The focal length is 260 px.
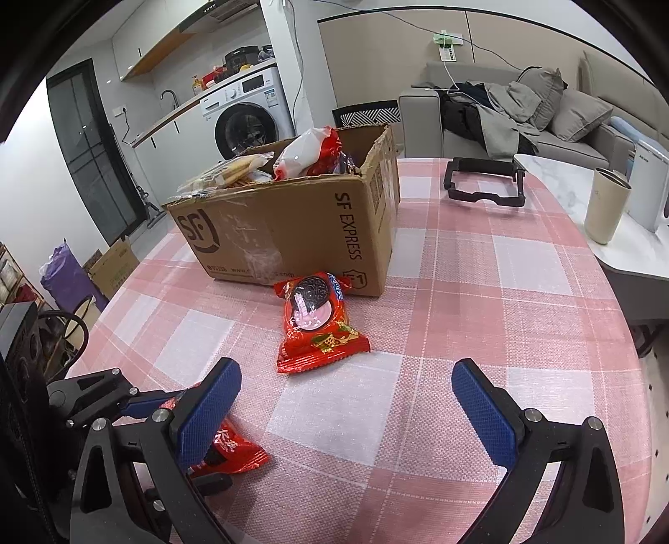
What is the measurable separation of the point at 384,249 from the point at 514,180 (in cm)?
32.2

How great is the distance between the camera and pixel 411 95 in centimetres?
98.8

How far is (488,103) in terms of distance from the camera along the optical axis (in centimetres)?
100.6

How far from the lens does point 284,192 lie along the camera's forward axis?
0.171 metres

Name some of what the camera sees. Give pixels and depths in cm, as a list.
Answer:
- Oreo-style packet (316, 320): 19.0 cm

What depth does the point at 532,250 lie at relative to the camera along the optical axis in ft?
0.779

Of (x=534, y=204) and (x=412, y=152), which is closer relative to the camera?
(x=534, y=204)

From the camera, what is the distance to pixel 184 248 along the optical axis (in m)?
0.399

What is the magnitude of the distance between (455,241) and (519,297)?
0.099 m

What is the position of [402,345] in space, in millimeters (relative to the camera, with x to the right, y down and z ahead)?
(44, 44, 195)

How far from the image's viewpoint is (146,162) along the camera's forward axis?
1.961m

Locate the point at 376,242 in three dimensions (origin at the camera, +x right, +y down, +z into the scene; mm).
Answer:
(23, -35, 188)

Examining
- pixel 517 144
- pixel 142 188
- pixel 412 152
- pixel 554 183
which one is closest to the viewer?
pixel 554 183

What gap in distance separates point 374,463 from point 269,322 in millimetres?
157

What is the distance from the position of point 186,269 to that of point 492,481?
442 millimetres

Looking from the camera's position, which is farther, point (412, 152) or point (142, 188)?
point (142, 188)

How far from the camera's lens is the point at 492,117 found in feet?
3.072

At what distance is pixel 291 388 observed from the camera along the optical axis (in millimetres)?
186
